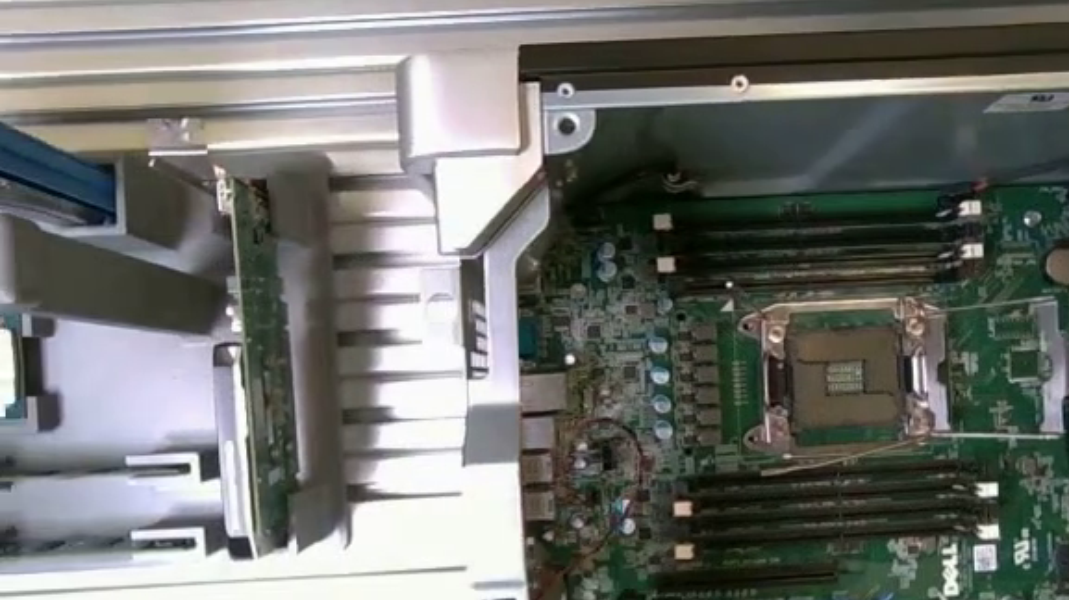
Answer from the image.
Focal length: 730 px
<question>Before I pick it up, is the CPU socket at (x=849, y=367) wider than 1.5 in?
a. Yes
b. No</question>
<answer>a. Yes</answer>
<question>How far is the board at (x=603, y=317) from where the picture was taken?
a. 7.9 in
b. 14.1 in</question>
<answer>b. 14.1 in</answer>
